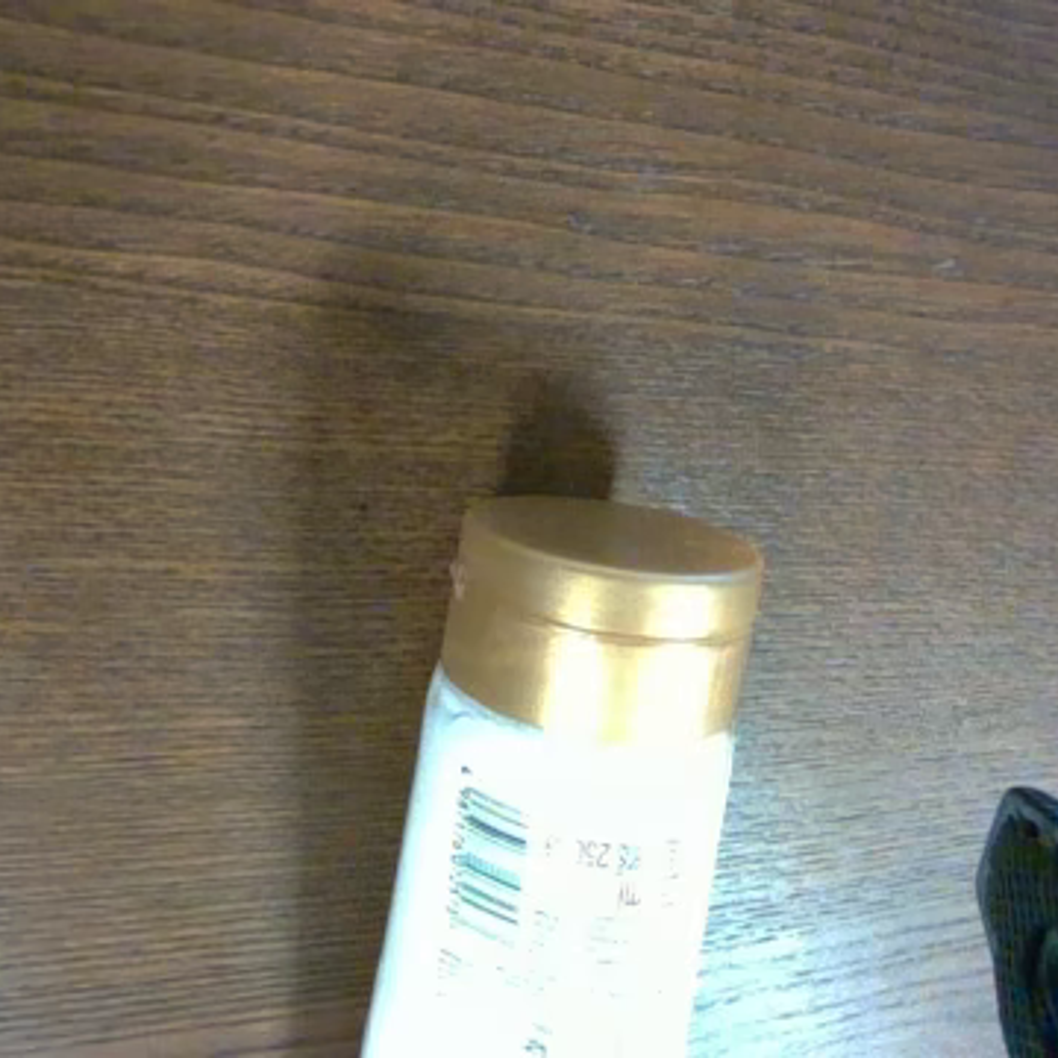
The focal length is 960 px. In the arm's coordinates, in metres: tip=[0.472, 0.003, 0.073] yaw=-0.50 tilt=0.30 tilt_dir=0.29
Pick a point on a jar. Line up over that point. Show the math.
Jar: pixel (545, 936)
Going straight down, the gripper lands at: (351, 610)
Offset right in the image ≈ 0.024 m
Offset up in the image ≈ -0.040 m
Image right, in the arm's axes = (cos(yaw), sin(yaw)) = (cos(-0.50), sin(-0.50)) = (0.878, -0.479)
Image up, in the arm's axes = (-sin(yaw), cos(yaw)) = (0.479, 0.878)
Move = offset right × image right + offset up × image up = 0.024 × (0.878, -0.479) + (-0.040) × (0.479, 0.878) = (0.002, -0.047) m
New position = tip + move = (0.472, 0.003) + (0.002, -0.047) = (0.474, -0.044) m
Distance to move = √(0.002² + (-0.047)²) = 0.047 m
Lined up before the move (within 0.02 m)? 0.047 ≥ 0.02, so no
